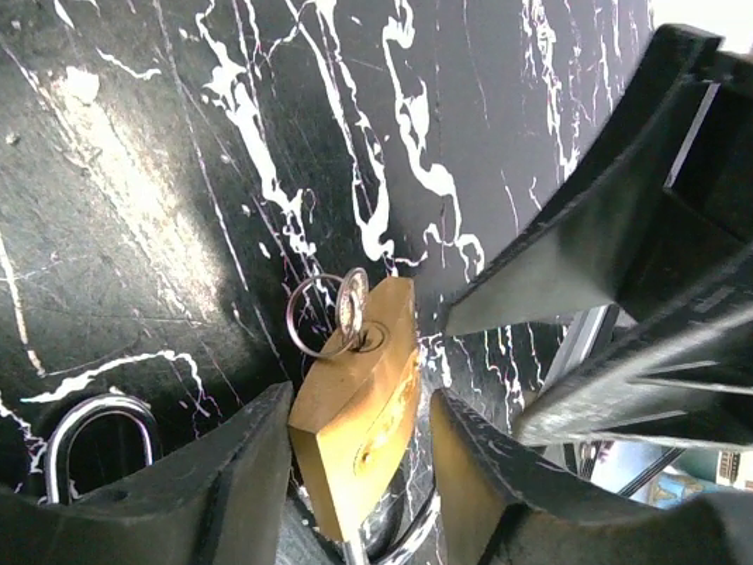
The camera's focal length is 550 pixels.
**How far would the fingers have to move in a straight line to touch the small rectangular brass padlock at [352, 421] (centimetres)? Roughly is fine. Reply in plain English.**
About 1 cm straight-line.

